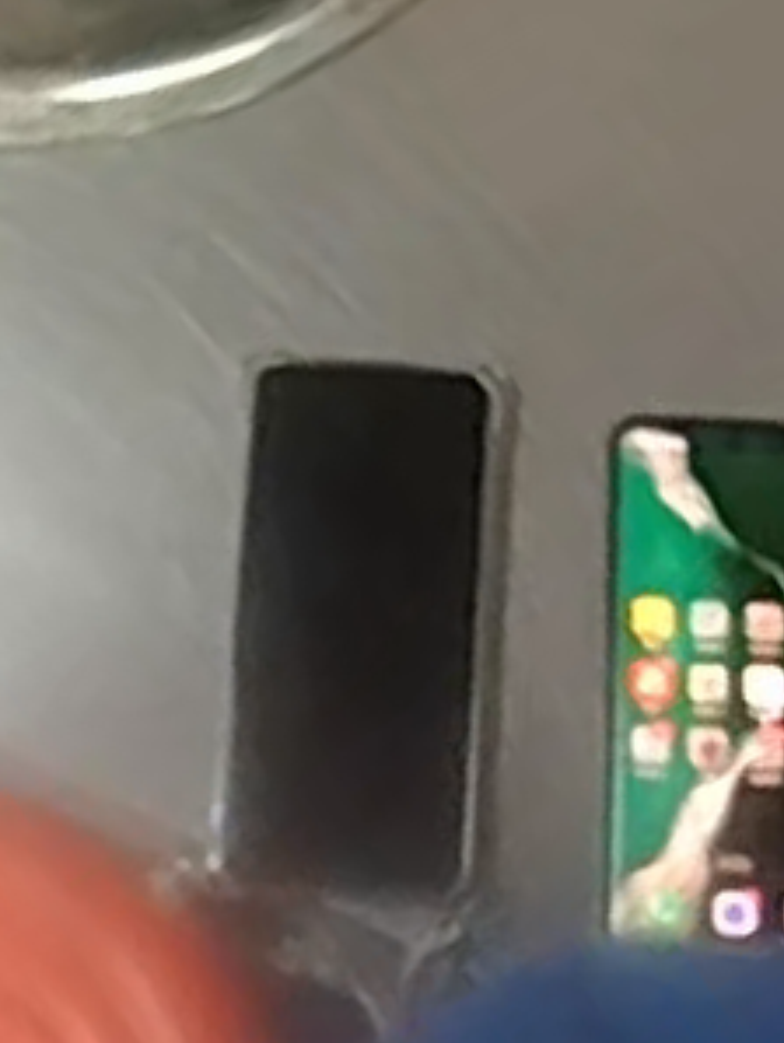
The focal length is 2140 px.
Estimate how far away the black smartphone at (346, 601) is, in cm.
63.3
